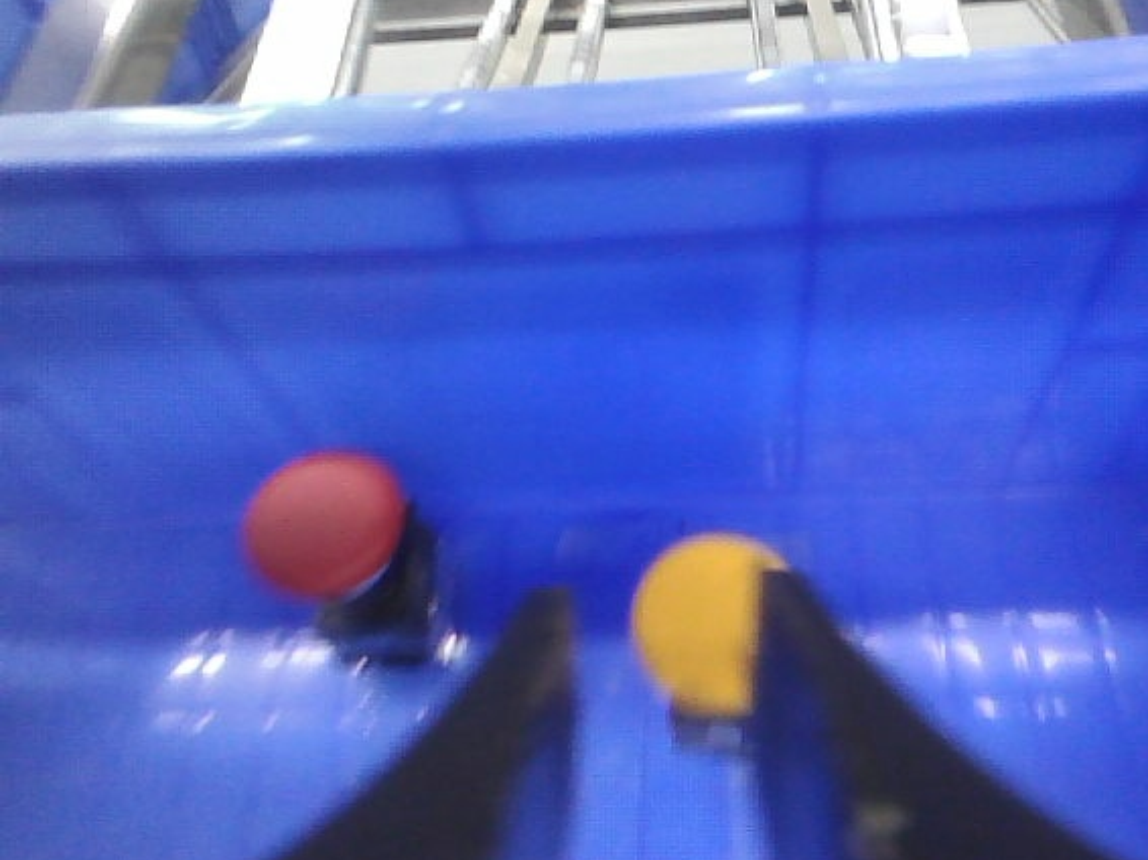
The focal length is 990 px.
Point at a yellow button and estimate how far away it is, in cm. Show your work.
Position in the image: (696, 603)
Edge pixels: (679, 709), (722, 533)
Size in the image = sqrt((722 - 679)^2 + (709 - 533)^2) = 181 px
True size ≈ 4.0 cm
Distance = focal length * true size / size in the image = 990 * 4.0 / 181 = 21.9 cm
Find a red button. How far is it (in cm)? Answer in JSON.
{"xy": [327, 518], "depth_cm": 23.2}
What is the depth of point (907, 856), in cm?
6.4
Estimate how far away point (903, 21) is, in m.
0.47
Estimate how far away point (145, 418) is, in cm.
26.5
